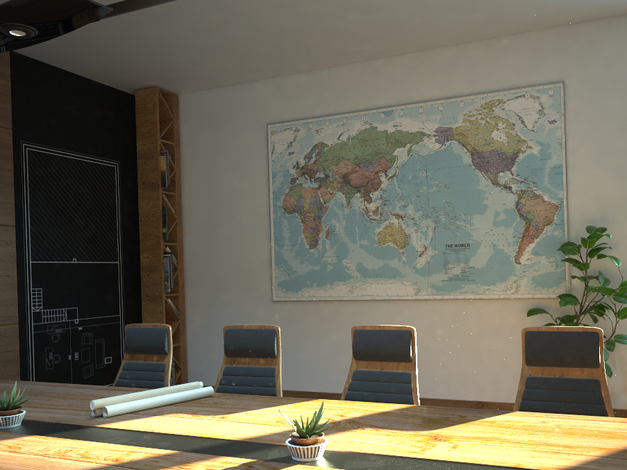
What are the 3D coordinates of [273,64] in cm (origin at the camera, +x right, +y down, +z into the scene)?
(-43, -184, 683)

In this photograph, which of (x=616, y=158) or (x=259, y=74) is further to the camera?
(x=259, y=74)

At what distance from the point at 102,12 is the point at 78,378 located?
495cm

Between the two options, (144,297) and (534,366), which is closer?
(534,366)

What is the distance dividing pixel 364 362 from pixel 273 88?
4495mm

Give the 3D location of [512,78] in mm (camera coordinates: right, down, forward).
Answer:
(1949, -1535, 6101)

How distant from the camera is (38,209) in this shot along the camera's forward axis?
639 cm

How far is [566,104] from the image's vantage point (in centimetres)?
587

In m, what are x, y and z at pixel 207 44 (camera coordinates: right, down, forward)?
(-1.04, -1.86, 6.19)

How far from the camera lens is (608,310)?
17.0 ft

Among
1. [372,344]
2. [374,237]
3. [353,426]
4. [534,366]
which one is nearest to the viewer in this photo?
[353,426]

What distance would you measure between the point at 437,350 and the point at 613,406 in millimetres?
1711

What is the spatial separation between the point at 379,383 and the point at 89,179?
15.9 feet

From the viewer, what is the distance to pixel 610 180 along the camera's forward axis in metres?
5.67

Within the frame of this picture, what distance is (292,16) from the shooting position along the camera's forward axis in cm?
558

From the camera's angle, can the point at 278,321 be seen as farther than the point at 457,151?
Yes

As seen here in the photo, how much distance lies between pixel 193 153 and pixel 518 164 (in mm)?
3888

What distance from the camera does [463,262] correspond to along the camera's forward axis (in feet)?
20.3

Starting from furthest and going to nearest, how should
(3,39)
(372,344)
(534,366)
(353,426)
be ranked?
(372,344) → (534,366) → (3,39) → (353,426)

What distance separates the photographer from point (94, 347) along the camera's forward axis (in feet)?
22.7

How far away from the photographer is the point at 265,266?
7.21 m

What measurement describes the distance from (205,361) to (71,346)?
160 cm

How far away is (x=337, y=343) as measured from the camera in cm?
677
